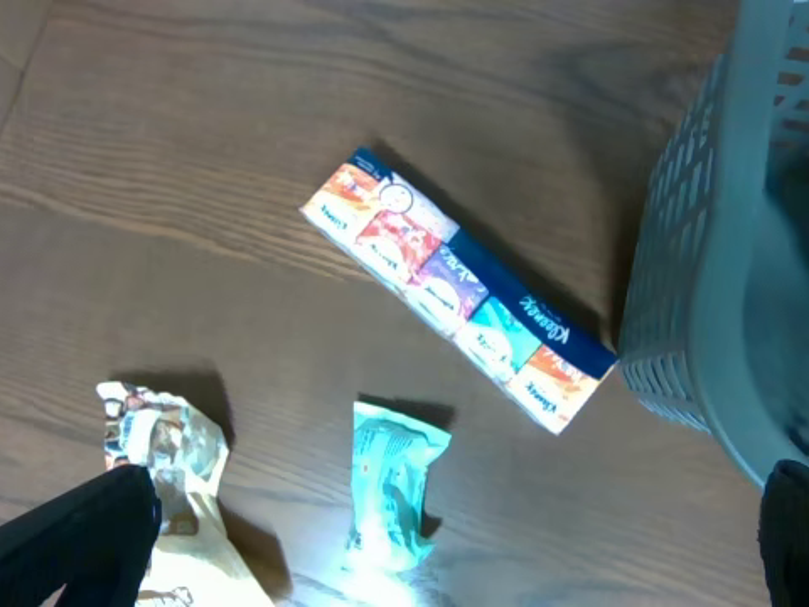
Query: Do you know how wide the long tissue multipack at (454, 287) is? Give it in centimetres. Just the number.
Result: 7.5
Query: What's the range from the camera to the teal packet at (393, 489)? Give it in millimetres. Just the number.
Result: 418
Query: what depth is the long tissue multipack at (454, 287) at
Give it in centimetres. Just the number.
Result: 42.1
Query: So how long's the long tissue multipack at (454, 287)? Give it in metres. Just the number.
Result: 0.266
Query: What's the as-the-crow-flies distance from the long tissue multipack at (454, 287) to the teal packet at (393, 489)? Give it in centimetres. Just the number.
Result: 16.2
